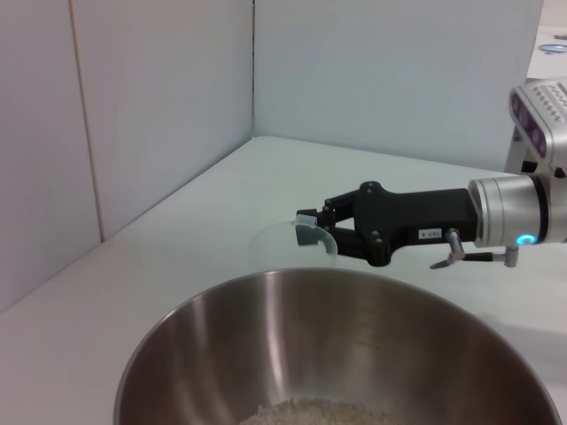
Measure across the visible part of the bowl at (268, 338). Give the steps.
Physical size ~ 21.7 cm
Edges: (138, 347), (510, 347)
Size in the image = 510 - 138 = 372 px
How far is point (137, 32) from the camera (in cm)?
55.7
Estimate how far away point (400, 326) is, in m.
0.372
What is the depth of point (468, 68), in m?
0.743
